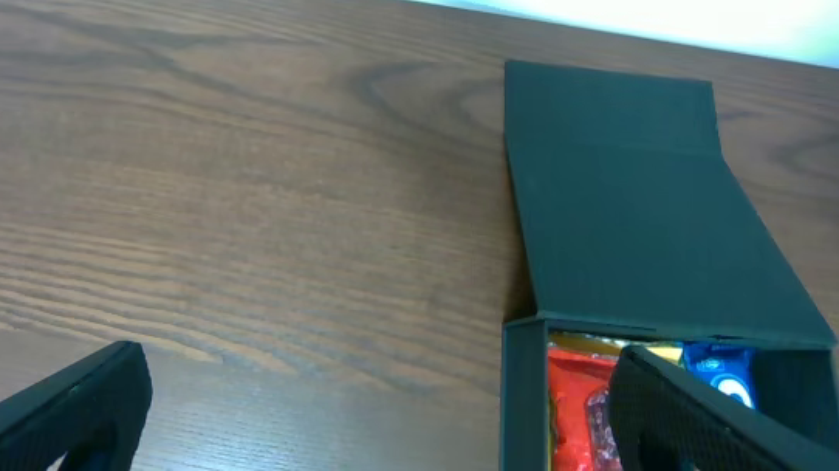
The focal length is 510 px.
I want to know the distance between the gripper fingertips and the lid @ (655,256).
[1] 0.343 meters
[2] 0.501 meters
[1]
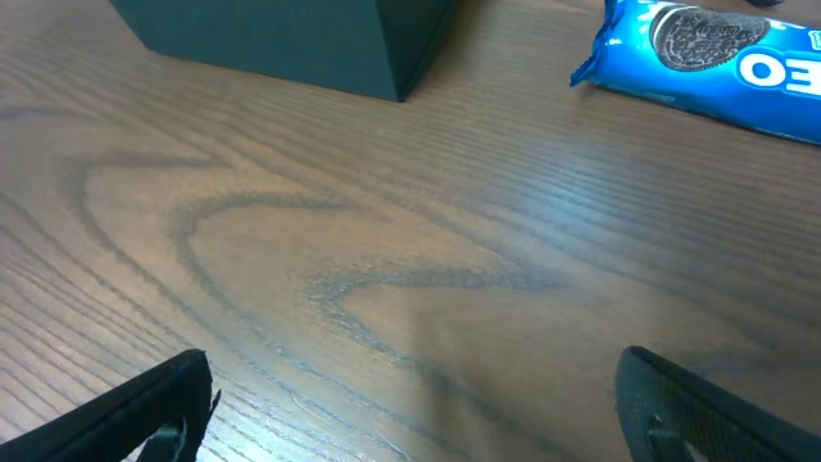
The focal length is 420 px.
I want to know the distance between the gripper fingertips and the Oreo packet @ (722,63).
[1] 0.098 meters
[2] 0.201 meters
[2]
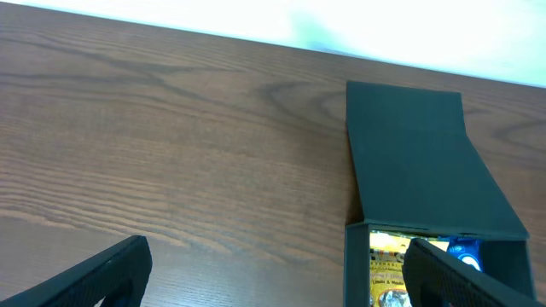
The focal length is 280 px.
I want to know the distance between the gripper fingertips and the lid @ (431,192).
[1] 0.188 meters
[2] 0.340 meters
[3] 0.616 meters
[2]
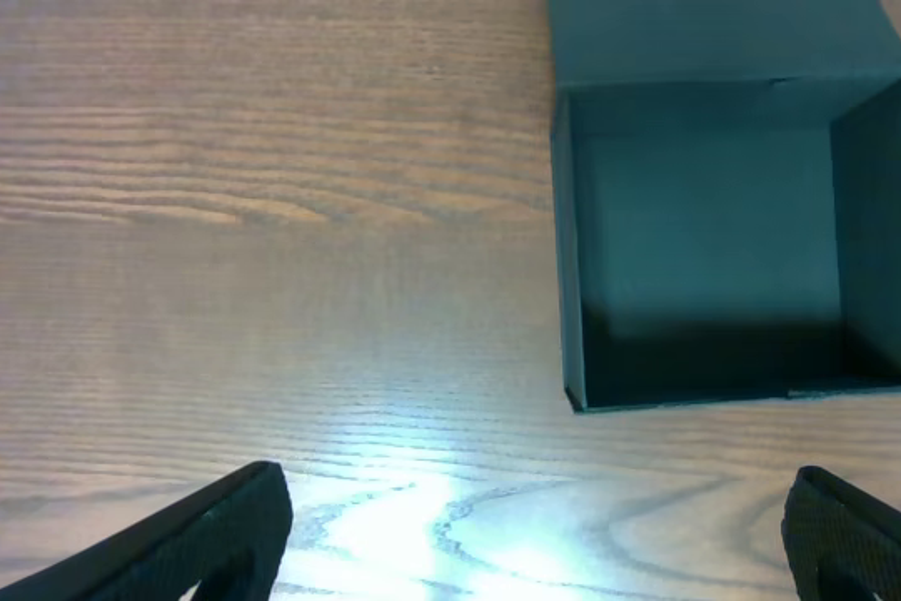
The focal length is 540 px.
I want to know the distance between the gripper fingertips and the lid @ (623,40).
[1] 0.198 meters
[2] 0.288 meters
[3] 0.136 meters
[2]
